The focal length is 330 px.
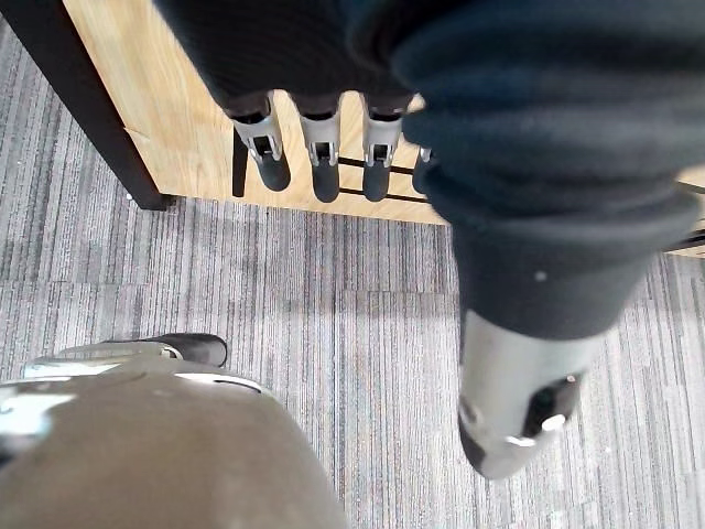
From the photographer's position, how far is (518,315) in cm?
6.7

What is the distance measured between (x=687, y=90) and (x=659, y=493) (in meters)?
1.342

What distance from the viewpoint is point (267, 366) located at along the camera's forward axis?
0.611m

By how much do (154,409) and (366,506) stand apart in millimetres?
662

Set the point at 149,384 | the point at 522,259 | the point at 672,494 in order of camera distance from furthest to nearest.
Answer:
the point at 672,494, the point at 149,384, the point at 522,259

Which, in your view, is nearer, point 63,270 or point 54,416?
point 54,416

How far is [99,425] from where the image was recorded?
0.341 ft

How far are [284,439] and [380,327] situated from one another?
56.1 centimetres

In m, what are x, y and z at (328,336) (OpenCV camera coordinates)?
(-0.064, 0.124, 0.661)

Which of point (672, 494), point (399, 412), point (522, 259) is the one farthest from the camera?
point (672, 494)

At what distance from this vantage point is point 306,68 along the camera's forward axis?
75 mm

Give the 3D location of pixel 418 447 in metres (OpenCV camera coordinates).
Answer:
(0.119, 0.362, 0.696)

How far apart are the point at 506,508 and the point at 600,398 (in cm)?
38.9

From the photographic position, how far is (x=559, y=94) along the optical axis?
4.5cm

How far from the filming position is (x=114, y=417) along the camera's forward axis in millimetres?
110

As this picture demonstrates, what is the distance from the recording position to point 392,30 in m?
0.054

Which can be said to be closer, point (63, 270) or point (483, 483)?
point (63, 270)

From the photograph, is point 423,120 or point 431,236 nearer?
point 423,120

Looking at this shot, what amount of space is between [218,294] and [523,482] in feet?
2.593

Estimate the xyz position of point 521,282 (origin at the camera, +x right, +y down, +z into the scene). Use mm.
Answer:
(31, 2, 63)

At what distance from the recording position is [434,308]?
29.90 inches

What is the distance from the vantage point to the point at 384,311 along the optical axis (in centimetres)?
71.3

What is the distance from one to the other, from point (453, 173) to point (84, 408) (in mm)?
137
